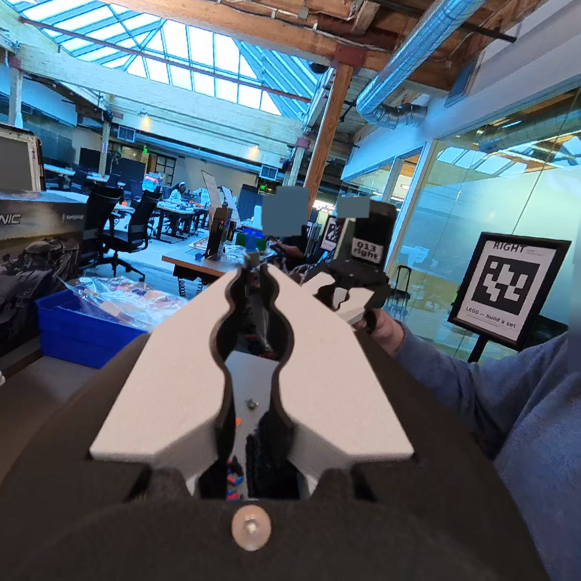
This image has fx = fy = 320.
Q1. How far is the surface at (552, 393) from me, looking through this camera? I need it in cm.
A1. 37.8

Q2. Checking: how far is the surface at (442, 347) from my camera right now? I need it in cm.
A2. 434.8

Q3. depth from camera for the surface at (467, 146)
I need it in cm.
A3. 365.0

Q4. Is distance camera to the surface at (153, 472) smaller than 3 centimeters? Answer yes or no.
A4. No

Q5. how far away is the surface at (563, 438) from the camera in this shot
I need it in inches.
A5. 12.8

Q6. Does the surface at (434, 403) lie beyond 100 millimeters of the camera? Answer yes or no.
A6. No

